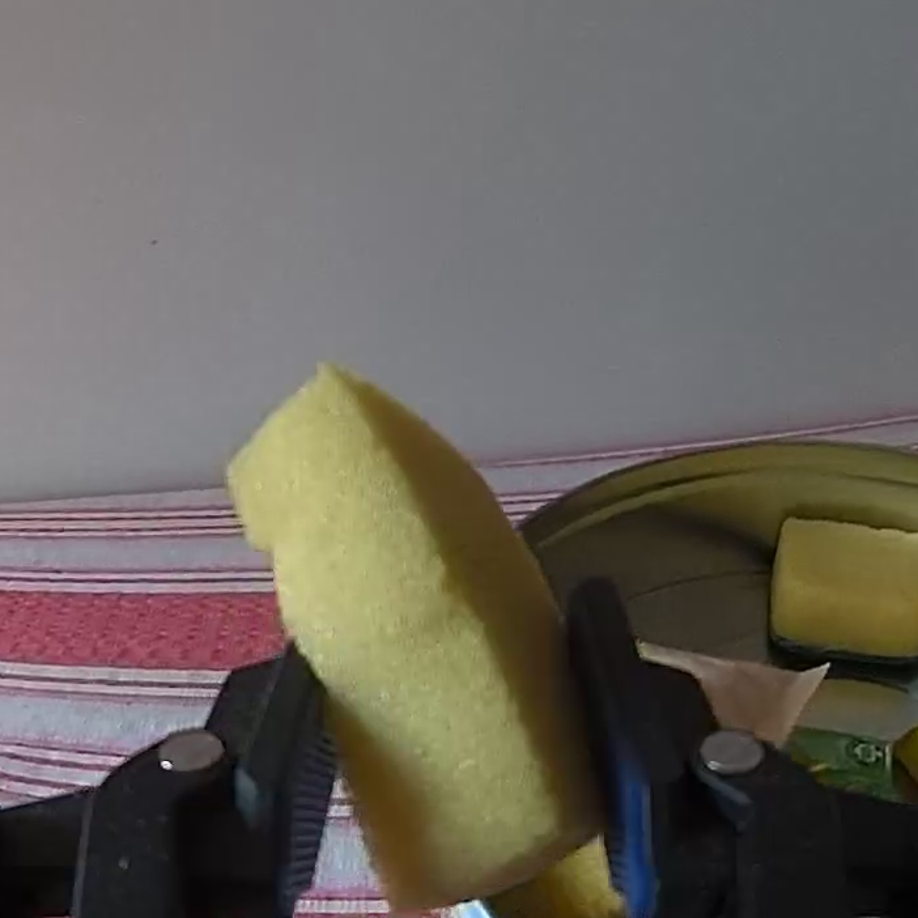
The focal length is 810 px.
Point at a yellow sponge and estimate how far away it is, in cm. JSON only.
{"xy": [428, 624], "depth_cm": 9.1}
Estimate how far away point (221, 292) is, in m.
0.394
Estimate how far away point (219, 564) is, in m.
0.355
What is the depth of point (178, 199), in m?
0.372
